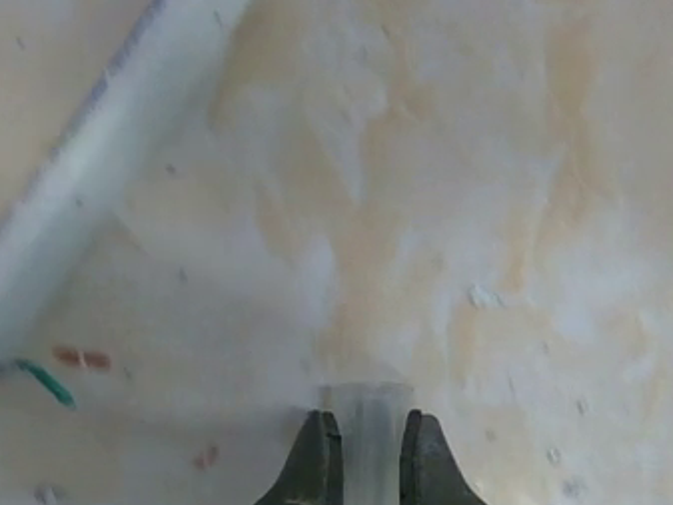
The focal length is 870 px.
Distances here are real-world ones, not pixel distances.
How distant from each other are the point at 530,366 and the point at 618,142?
43 millimetres

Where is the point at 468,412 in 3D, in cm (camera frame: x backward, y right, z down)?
(-15.3, 2.4, 2.9)

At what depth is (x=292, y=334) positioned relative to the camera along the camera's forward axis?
5.96 inches

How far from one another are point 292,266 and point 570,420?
5.8 centimetres

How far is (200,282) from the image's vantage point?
5.92 inches

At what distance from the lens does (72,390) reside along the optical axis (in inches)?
5.89

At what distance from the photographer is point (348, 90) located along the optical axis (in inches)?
5.94

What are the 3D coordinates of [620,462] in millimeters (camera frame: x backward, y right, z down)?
(-155, 53, 39)

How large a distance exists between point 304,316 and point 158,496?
41mm

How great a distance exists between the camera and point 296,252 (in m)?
0.151

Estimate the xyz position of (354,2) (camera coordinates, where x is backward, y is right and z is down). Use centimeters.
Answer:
(-15.1, 0.3, -4.2)

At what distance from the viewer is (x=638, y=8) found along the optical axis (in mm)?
153

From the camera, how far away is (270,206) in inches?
5.93

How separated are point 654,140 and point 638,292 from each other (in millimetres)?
27

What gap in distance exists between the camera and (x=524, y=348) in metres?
0.154

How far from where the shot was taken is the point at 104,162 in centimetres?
14.4

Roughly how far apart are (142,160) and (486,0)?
6.5 cm

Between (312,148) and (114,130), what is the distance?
33 millimetres
